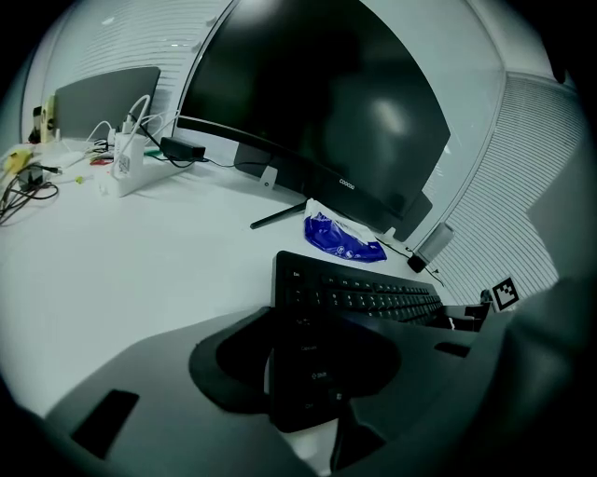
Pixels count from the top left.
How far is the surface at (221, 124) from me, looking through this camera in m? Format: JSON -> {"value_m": 0.146}
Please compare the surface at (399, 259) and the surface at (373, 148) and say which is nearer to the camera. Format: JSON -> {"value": "surface at (373, 148)"}
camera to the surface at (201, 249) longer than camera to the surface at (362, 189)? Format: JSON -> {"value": false}
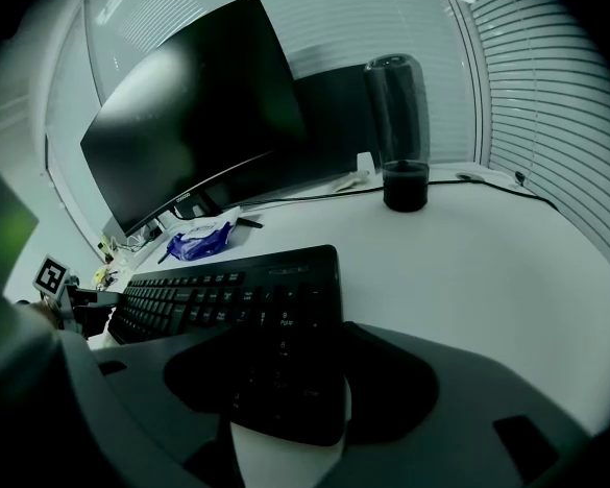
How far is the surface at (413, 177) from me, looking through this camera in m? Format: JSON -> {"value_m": 0.180}
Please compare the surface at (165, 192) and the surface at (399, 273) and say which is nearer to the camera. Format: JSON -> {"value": "surface at (399, 273)"}
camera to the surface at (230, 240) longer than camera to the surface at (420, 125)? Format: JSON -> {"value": true}
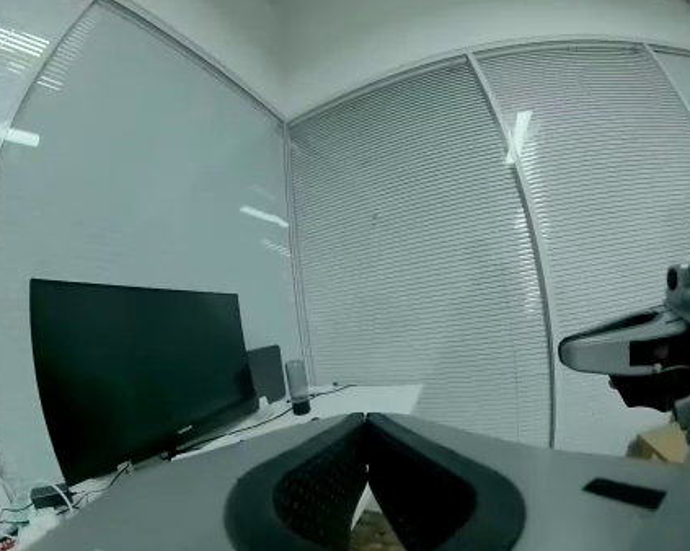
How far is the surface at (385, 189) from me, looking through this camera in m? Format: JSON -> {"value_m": 1.131}
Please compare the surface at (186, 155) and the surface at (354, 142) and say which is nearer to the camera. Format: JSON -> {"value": "surface at (186, 155)"}
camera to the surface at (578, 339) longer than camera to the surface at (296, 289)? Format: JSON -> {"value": false}
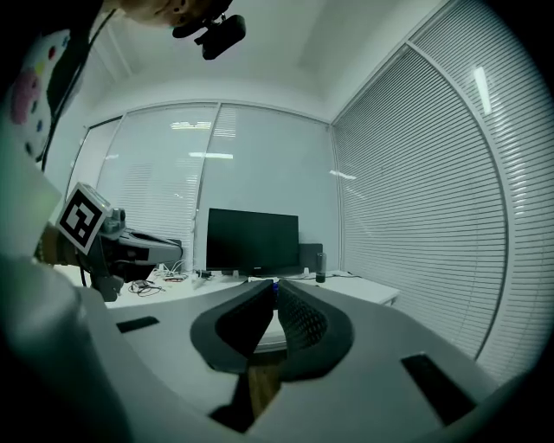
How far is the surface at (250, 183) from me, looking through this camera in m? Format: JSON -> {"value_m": 1.024}
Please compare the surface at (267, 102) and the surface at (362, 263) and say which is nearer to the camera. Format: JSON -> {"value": "surface at (362, 263)"}
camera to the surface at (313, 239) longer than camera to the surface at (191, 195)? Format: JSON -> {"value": true}
